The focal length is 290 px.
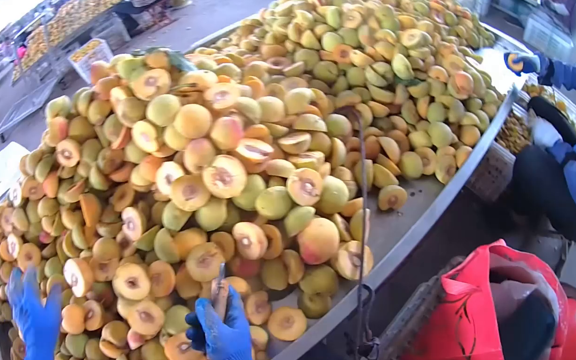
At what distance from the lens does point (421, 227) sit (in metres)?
0.485

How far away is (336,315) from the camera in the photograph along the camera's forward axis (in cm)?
41.2

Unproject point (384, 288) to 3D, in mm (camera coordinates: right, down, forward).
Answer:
(311, 336, 827)

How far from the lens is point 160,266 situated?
0.437 metres

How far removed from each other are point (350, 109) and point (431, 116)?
21.7 centimetres

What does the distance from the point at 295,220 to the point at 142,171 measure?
0.303 meters

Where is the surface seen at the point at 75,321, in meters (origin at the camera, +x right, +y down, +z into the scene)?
(-0.406, 0.264, 0.388)

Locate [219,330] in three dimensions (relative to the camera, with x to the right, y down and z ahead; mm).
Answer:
(-83, 184, 311)

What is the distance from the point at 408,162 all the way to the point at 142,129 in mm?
540

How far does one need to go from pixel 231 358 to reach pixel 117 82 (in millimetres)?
546

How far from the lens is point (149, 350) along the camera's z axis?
1.256 feet

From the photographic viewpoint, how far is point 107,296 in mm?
454

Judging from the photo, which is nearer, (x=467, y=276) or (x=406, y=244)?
(x=467, y=276)

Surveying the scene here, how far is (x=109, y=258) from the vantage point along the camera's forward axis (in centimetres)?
44.3

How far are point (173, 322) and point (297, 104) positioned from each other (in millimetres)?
479

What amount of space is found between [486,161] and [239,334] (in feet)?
3.408

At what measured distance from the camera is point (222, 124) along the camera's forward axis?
0.452 metres

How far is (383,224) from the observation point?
1.842 feet

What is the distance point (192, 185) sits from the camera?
45.7cm
